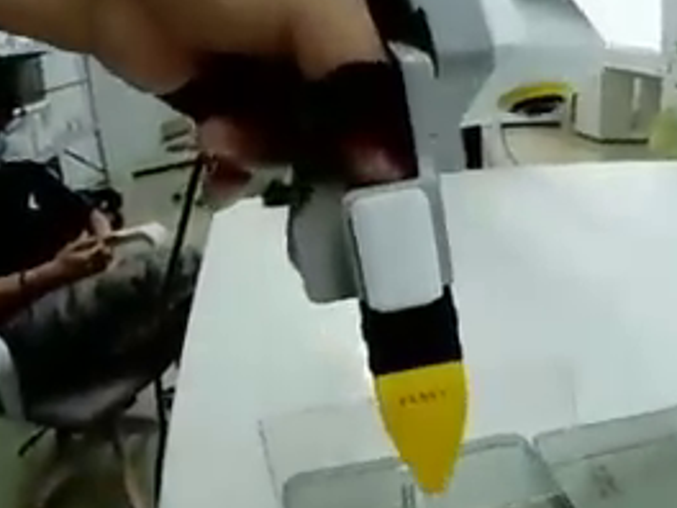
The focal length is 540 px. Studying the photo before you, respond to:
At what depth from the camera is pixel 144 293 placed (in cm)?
97.8

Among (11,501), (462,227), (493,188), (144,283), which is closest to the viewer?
(462,227)

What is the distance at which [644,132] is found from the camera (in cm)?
408.4

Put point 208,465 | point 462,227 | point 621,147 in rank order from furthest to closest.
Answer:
point 621,147
point 462,227
point 208,465

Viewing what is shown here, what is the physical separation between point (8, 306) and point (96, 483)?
630mm

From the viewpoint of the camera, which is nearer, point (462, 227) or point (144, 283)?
point (462, 227)

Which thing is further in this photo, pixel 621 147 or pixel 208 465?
pixel 621 147

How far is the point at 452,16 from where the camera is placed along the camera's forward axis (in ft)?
0.450

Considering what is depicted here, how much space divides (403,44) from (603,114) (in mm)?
4653

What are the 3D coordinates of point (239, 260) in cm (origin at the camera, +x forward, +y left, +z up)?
(59.3, 10.9, -0.6)

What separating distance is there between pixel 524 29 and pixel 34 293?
3.522ft

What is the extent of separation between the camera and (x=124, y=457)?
4.078 feet

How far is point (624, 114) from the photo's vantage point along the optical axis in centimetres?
406.3

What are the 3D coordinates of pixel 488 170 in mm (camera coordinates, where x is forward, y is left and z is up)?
(847, -240, 139)

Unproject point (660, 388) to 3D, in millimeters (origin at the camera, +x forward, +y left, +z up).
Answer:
(318, -222, -88)

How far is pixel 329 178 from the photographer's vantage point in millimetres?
152

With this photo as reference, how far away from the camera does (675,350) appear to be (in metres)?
0.355

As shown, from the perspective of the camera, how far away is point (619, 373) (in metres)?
0.341

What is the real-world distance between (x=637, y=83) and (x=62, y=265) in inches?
177.16

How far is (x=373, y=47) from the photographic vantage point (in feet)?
0.465

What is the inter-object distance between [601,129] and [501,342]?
4.438m

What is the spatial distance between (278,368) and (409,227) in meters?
0.279

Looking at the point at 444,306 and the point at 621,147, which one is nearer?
the point at 444,306
